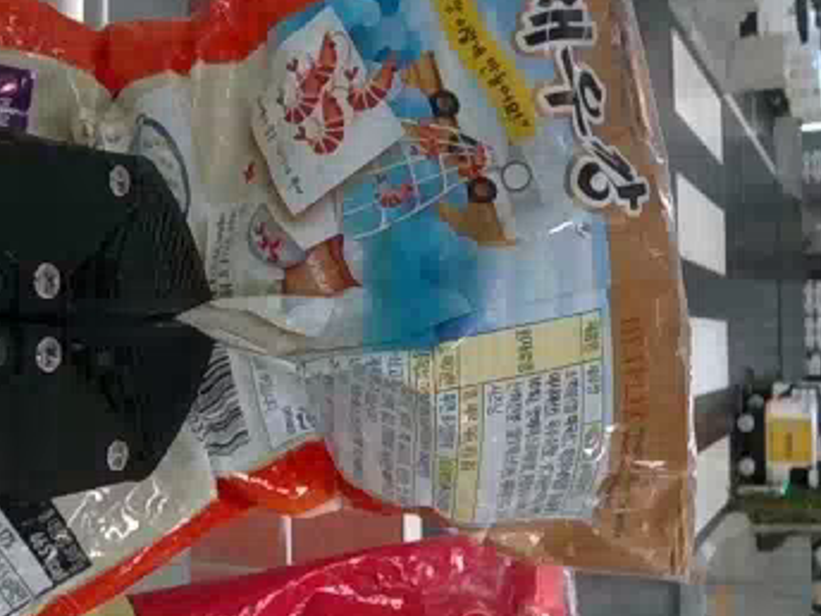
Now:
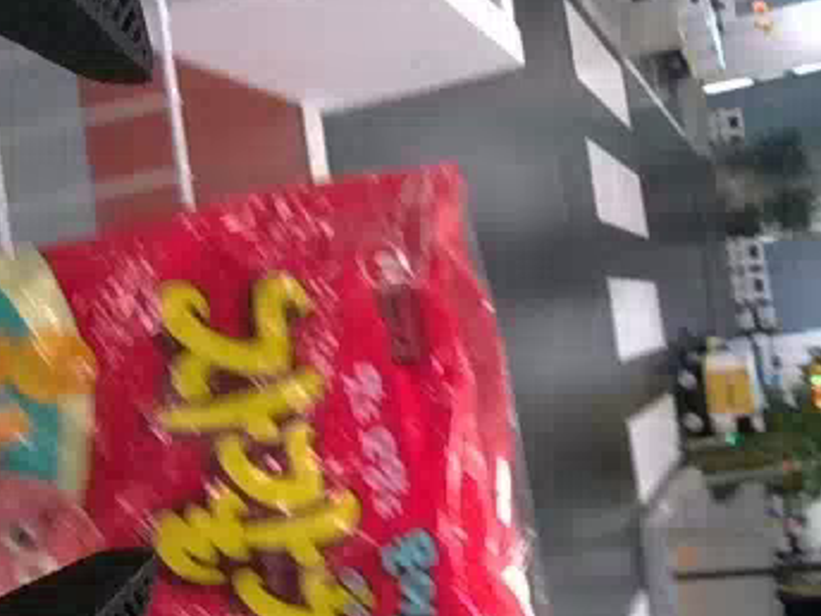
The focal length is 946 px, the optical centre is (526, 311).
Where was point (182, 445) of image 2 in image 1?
out of view
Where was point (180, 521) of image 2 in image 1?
out of view
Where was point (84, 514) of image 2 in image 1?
out of view
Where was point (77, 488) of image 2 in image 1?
out of view
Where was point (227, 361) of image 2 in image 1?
out of view
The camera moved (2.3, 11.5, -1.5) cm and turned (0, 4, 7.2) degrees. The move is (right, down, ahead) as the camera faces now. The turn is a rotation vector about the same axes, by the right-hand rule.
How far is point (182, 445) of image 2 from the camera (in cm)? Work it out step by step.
Same point in image 1: out of view, so can't triangulate
Estimated depth: about 26.0 cm
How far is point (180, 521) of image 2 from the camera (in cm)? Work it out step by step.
Same point in image 1: out of view, so can't triangulate
Estimated depth: about 25.6 cm
